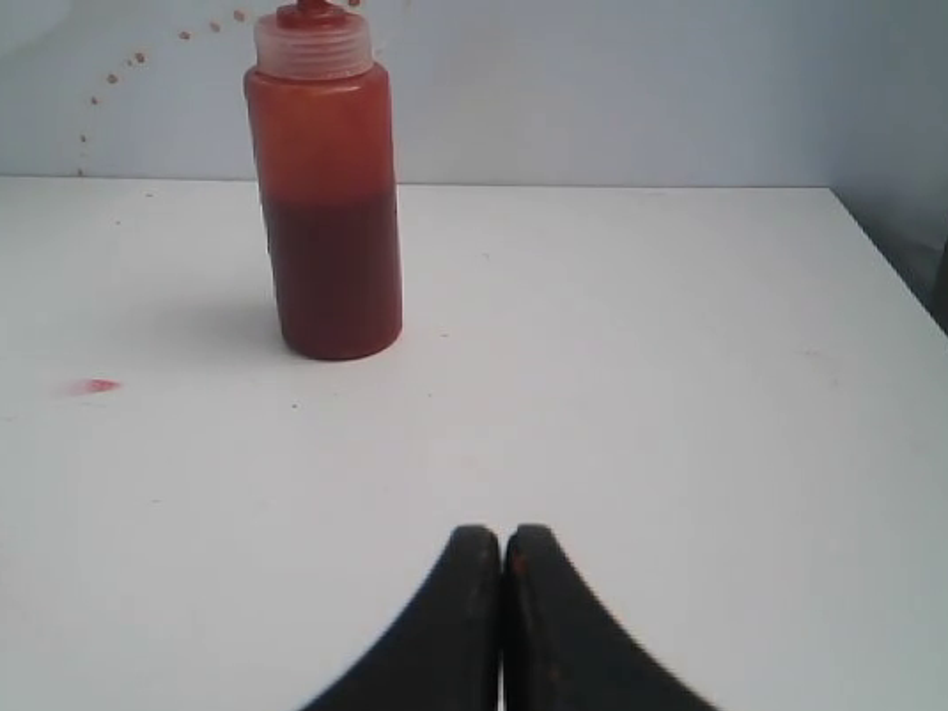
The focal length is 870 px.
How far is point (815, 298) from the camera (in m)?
0.550
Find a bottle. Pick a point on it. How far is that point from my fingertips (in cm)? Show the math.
Where the fingertips would meet: pixel (499, 634), depth ≈ 12.0 cm
Bottle: pixel (318, 89), depth ≈ 40.8 cm
Ahead = object depth - fingertip depth = 40.8 - 12.0 = 28.8 cm
Right of the fingertips ≈ -8.0 cm
Down from the fingertips ≈ -17.3 cm
Distance = sqrt(ahead^2 + right^2 + down^2) = sqrt(28.8^2 + (-8.0)^2 + (-17.3)^2) = 34.5 cm
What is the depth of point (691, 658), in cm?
32.2
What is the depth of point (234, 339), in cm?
50.5
